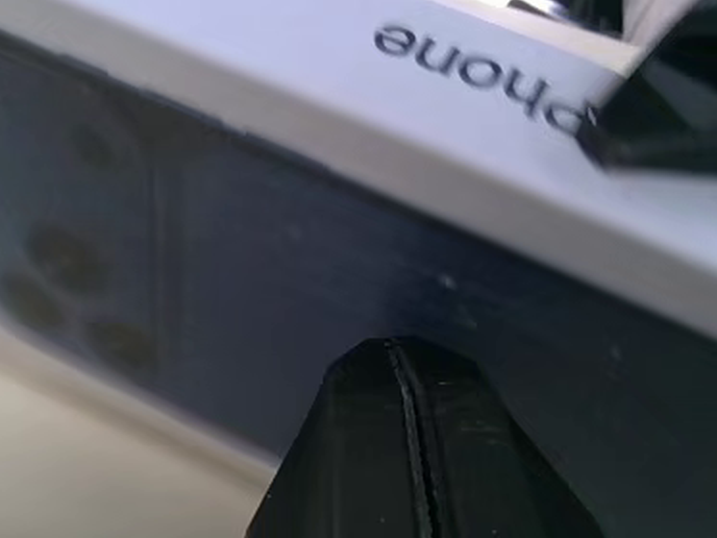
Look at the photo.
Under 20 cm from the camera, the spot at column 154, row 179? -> yes
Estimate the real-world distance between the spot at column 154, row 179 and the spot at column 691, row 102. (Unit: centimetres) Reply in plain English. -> A straight line from the spot at column 154, row 179 to the spot at column 691, row 102 would be 6.4 cm long.
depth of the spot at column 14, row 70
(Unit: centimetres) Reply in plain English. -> From where the picture was taken, the spot at column 14, row 70 is about 9.4 cm away.
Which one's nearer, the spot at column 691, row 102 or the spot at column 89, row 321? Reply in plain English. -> Out of the spot at column 691, row 102 and the spot at column 89, row 321, closest to the camera is the spot at column 691, row 102.
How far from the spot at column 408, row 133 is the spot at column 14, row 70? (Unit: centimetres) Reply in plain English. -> Measured in 3D, the distance from the spot at column 14, row 70 to the spot at column 408, row 133 is 5.2 cm.
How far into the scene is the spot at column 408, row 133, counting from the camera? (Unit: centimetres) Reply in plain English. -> The spot at column 408, row 133 appears at a camera distance of 8.0 cm.
